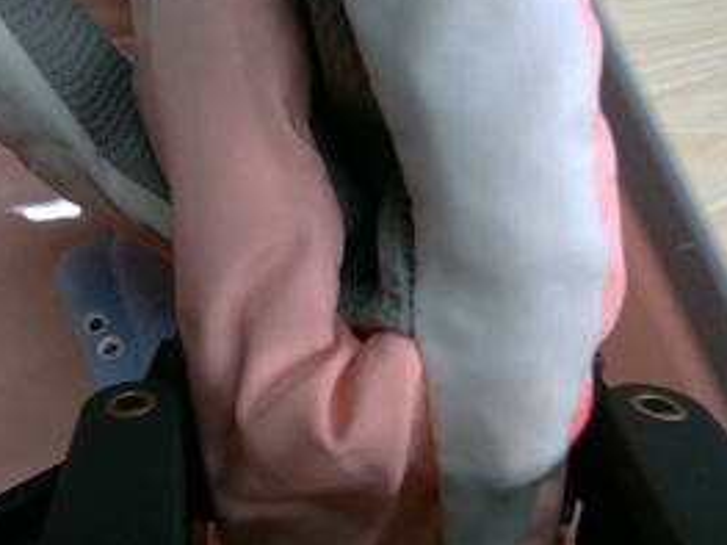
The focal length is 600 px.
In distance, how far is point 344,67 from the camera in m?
0.070

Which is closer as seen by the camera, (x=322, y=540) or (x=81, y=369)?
(x=322, y=540)

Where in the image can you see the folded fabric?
[369,280]

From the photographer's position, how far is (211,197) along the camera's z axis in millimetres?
68

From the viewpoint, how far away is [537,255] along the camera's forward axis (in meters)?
0.062

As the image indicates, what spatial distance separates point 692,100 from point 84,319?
1.016 feet

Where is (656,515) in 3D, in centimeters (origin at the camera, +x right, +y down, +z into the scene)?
(2.8, 2.3, 6.0)

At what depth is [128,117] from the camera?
0.080 meters

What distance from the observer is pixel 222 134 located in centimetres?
6.8

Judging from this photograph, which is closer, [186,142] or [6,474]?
[186,142]

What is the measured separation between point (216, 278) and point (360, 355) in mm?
19

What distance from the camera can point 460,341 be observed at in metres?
0.066

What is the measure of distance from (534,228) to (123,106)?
56mm

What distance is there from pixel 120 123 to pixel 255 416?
4.4 cm

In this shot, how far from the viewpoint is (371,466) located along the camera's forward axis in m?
0.064

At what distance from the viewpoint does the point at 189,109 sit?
6.8cm

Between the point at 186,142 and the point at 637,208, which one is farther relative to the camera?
the point at 637,208

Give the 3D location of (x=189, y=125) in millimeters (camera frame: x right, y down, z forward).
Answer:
(-21, -17, 69)
